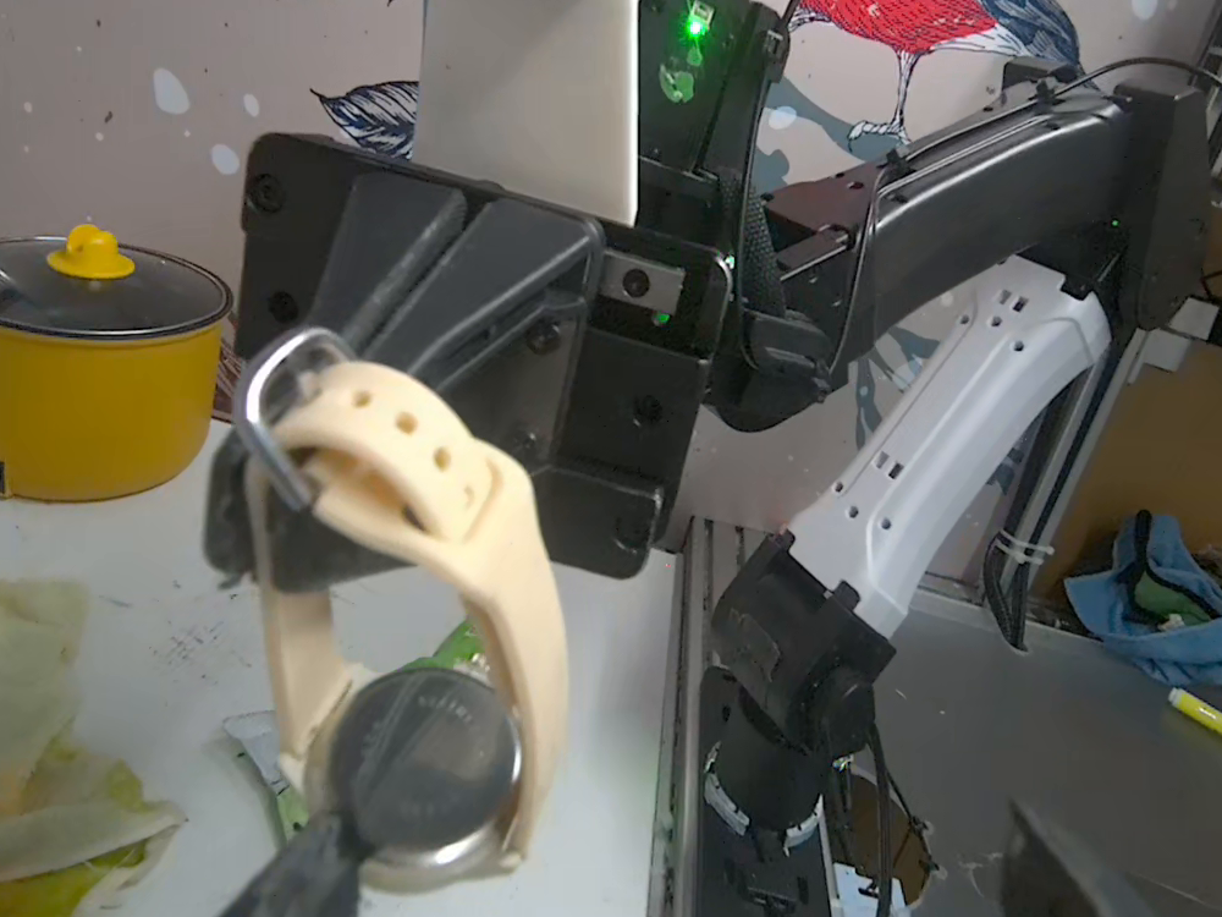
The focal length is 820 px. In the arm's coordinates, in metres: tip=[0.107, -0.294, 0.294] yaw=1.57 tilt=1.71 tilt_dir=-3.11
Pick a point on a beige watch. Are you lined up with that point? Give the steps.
Beige watch: at (367, 452)
Spot straight below the gripper: below the image
Gap right in the image ≈ -0.043 m
Gap up in the image ≈ 0.010 m
Image right, in the arm's axes = (cos(yaw), sin(yaw)) = (cos(1.57), sin(1.57)) = (0.001, 1.000)
Image up, in the arm's axes = (-sin(yaw), cos(yaw)) = (-1.000, 0.001)
Move = gap right · image right + gap up · image up = -0.043 · (0.001, 1.000) + 0.010 · (-1.000, 0.001) = (-0.010, -0.043) m
Target = tip + move = (0.107, -0.294) + (-0.010, -0.043) = (0.097, -0.337) m
Length of the move = √((-0.010)² + (-0.043)²) = 0.044 m
Lined up (within 0.02 m)? 0.044 ≥ 0.02, so no
